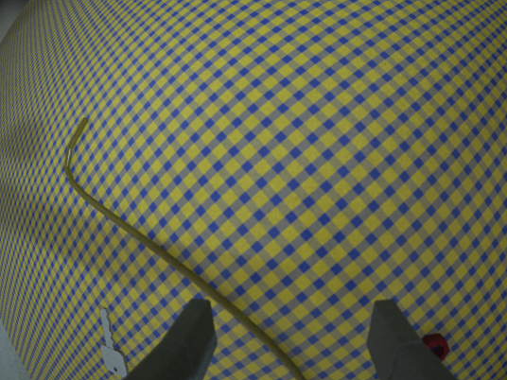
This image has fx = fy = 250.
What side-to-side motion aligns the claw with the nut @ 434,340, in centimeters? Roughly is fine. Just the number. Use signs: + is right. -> +7
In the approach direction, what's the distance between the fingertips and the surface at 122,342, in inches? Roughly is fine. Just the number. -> 1
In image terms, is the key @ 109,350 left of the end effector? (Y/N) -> Y
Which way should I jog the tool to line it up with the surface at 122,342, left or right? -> left
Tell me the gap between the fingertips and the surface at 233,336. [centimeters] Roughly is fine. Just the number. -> 4
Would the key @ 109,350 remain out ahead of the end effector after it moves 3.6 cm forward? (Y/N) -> N
